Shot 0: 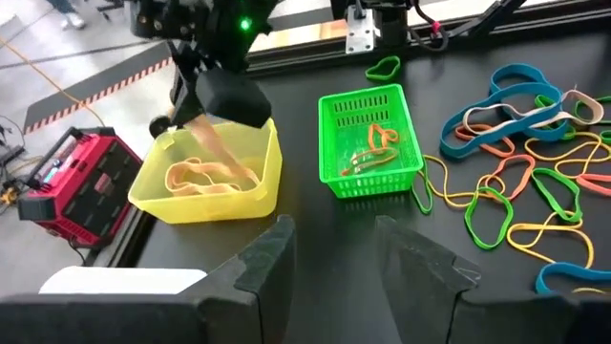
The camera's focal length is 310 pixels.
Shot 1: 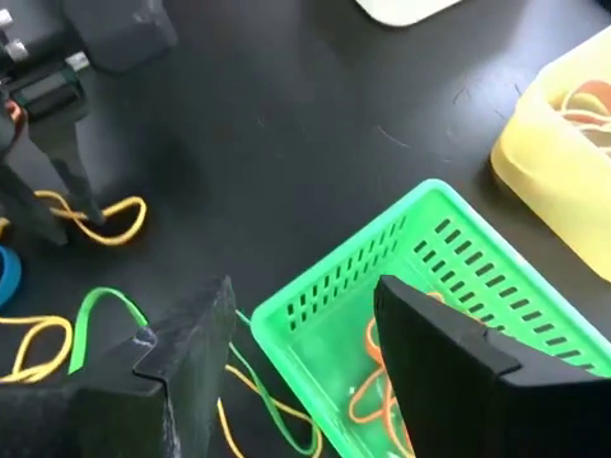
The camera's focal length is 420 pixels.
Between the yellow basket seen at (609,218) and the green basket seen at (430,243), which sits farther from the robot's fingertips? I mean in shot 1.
The yellow basket.

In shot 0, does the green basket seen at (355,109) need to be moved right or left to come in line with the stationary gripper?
Left.

